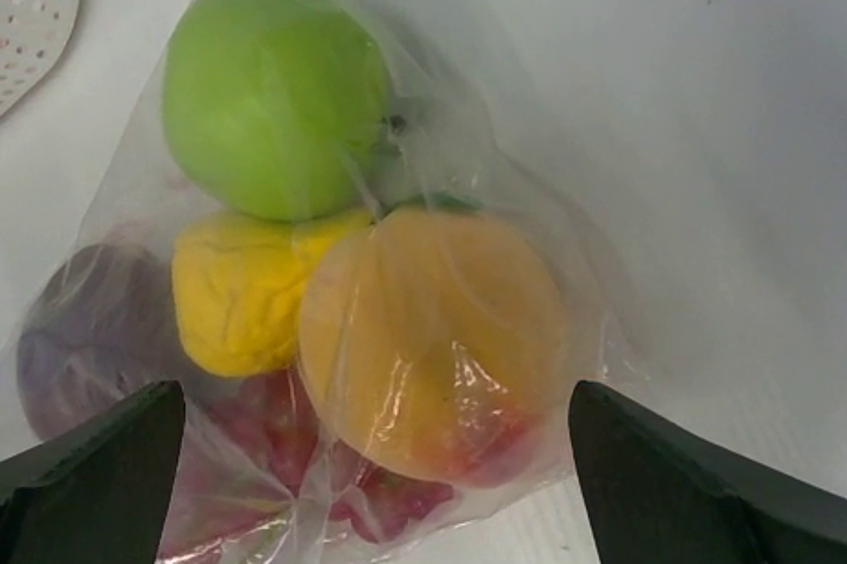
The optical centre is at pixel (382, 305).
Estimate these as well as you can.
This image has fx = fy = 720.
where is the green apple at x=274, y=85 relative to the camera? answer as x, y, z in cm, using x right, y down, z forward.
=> (-3.2, -6.5, 21.1)
